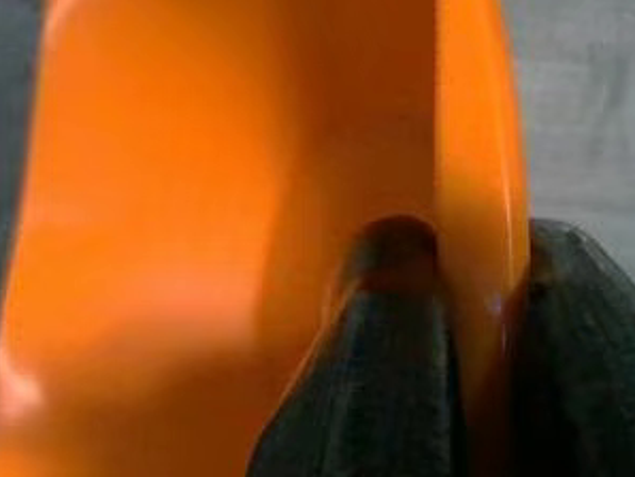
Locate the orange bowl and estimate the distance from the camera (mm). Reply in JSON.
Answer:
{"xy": [250, 165], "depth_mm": 194}

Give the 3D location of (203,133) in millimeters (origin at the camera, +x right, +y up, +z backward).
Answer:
(-26, 25, -202)

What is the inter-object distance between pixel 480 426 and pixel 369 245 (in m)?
0.021

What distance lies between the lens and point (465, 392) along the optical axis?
0.074 metres

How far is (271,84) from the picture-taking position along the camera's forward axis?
182 millimetres

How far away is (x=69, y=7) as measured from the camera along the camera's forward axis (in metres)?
0.220

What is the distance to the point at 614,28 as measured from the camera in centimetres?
29.1

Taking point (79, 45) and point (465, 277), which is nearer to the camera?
point (465, 277)

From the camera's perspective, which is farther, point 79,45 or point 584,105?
point 584,105

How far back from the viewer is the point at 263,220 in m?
0.193

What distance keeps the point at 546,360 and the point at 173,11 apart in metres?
0.149

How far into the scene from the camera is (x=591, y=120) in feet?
1.020

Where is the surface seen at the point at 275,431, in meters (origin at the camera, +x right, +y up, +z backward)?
(-0.003, -0.015, -0.068)

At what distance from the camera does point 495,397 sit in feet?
0.241

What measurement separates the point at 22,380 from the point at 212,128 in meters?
0.086

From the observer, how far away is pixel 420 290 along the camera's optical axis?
0.075 m

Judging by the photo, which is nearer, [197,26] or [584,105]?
[197,26]
